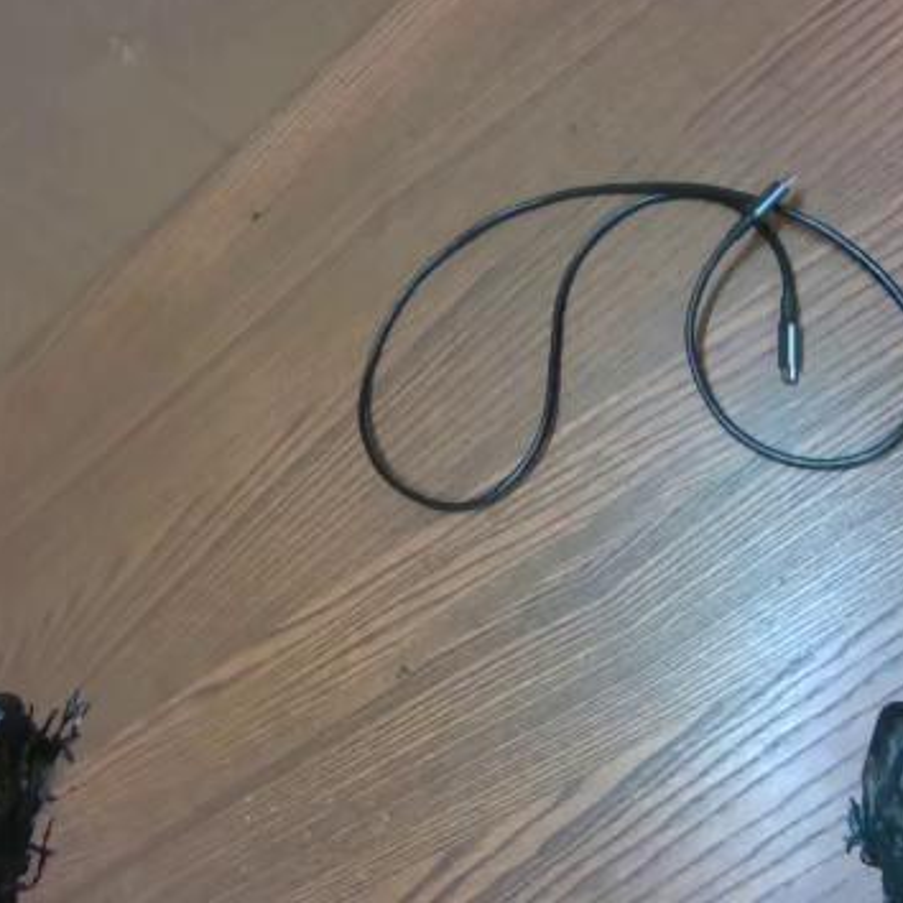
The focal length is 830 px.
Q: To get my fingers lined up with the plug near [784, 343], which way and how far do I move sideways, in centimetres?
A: 15.8cm right
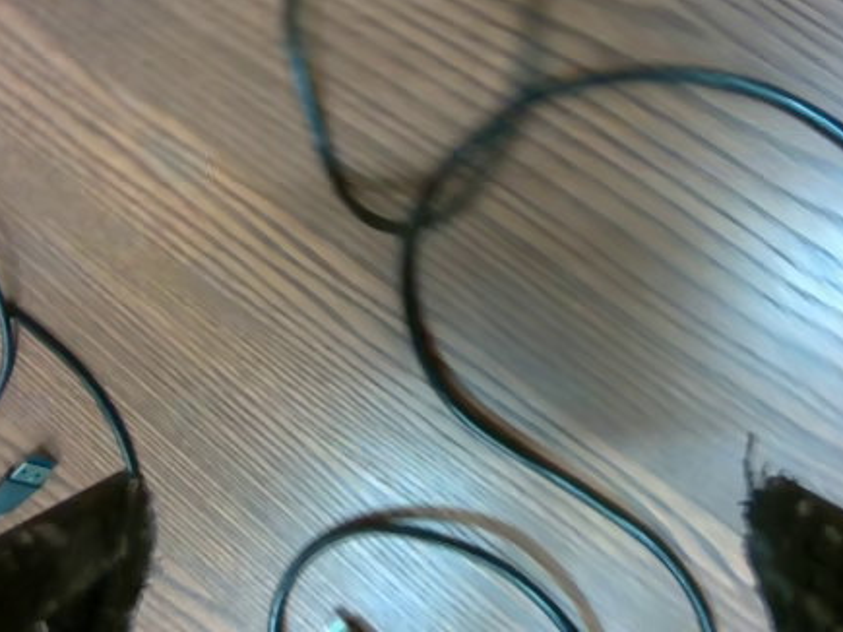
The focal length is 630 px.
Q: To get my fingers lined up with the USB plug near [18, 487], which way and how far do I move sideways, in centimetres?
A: 19.8cm left
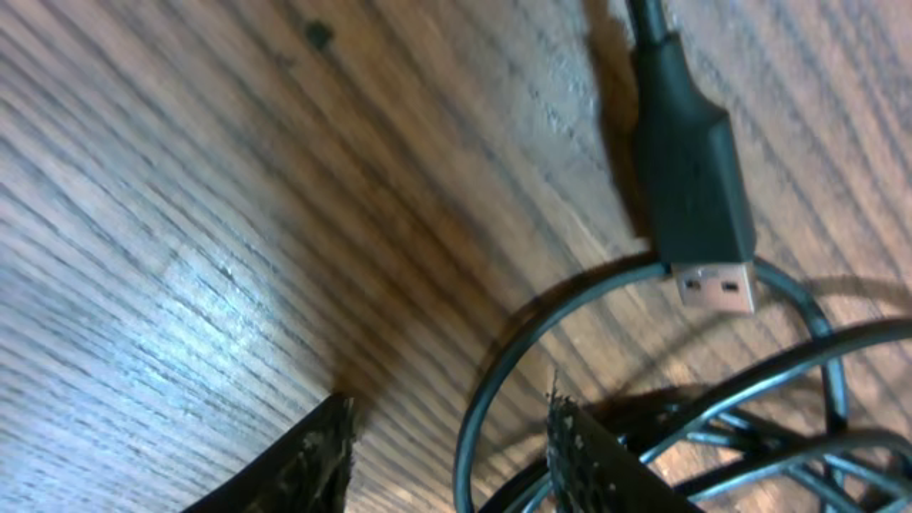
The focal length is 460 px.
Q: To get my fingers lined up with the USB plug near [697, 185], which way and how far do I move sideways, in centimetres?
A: 3.9cm right
